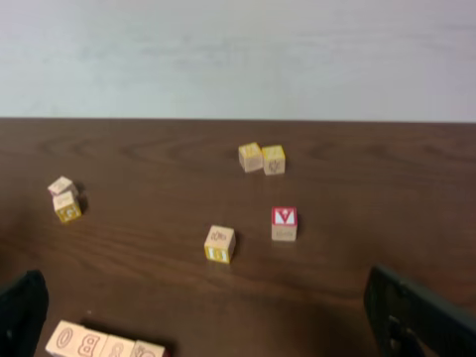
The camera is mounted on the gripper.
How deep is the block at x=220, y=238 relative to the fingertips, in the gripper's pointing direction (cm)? 24.8 centimetres
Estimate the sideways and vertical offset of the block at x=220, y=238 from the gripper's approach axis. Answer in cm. right 2.4 centimetres / down 15.5 centimetres
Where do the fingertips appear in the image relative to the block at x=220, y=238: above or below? below
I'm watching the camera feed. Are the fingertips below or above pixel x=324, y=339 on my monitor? above
